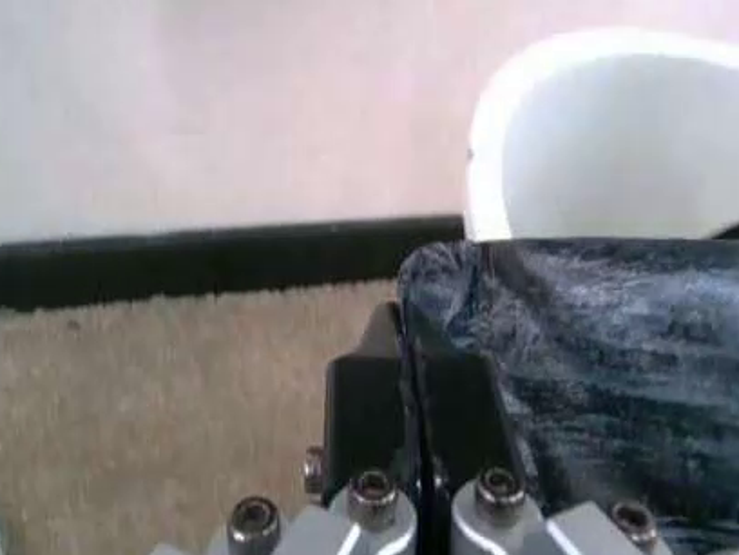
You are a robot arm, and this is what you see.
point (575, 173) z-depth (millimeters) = 273
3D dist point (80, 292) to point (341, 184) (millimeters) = 221
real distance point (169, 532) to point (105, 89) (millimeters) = 227
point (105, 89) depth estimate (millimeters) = 399
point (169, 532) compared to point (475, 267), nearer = point (475, 267)
